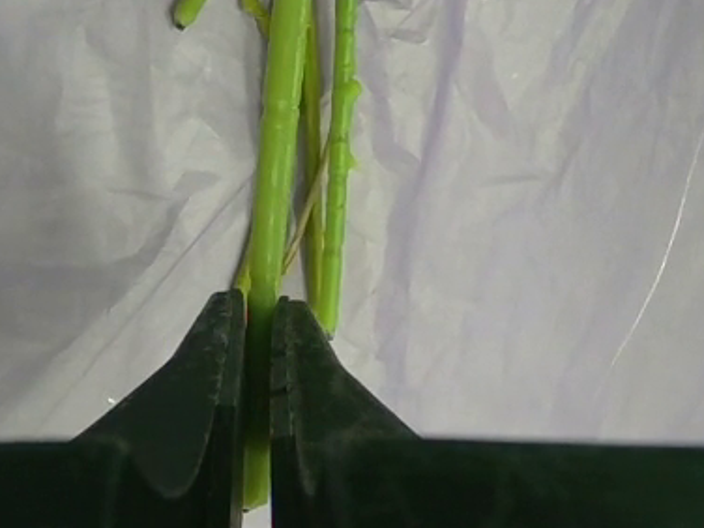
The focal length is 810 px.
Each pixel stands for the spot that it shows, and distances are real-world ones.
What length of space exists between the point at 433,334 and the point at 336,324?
1.67 inches

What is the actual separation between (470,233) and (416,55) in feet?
0.190

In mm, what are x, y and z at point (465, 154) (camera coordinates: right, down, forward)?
(32, -32, 235)

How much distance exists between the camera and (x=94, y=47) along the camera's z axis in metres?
0.170

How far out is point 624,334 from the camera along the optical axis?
0.976ft

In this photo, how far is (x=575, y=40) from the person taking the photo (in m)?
0.242

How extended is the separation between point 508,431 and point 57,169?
0.178m

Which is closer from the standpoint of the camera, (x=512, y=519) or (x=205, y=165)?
(x=512, y=519)

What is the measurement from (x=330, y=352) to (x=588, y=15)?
0.168 m

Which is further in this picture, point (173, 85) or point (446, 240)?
point (446, 240)

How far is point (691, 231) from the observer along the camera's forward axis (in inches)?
11.51

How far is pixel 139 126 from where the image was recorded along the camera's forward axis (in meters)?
0.180

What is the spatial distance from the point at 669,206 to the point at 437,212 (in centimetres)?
9.6

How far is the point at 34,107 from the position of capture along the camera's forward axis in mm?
166

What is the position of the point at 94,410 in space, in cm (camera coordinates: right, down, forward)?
(-6.2, 3.6, 19.2)

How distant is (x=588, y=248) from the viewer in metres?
0.274

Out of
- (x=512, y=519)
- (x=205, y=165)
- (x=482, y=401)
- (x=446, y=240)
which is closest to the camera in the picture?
(x=512, y=519)

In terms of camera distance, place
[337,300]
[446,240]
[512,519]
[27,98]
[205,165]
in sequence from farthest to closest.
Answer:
[446,240]
[337,300]
[205,165]
[27,98]
[512,519]

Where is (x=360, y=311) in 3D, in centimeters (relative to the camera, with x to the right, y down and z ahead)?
(0.2, 1.3, 23.1)

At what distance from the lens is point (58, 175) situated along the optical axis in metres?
0.173

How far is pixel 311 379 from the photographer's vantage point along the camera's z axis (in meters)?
0.104

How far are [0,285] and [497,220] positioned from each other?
0.145 m
